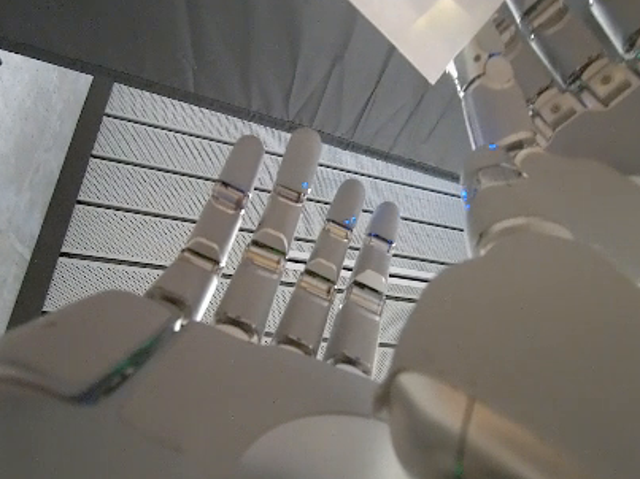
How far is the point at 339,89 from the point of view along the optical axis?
28.85 inches

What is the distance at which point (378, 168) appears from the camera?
173.7 centimetres

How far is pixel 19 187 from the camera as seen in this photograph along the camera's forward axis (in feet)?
3.472

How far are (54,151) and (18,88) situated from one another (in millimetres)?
268

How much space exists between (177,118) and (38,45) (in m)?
0.817

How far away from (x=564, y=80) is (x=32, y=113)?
1.358 m

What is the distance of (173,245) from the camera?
51.88 inches

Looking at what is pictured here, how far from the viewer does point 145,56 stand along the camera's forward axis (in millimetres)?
705

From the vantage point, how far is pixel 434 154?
863 millimetres

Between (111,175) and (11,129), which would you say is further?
(111,175)

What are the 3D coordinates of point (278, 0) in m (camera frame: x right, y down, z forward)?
(-0.067, -0.358, 0.601)

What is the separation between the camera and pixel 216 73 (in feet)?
2.377

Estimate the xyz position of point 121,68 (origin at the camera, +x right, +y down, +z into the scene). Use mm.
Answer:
(-400, -316, 734)

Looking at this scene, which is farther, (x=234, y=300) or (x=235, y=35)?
(x=235, y=35)

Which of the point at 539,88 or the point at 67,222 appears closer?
the point at 539,88

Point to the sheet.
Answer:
[440, 5]

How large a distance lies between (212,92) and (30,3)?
0.317 m

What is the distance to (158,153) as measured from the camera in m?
1.429
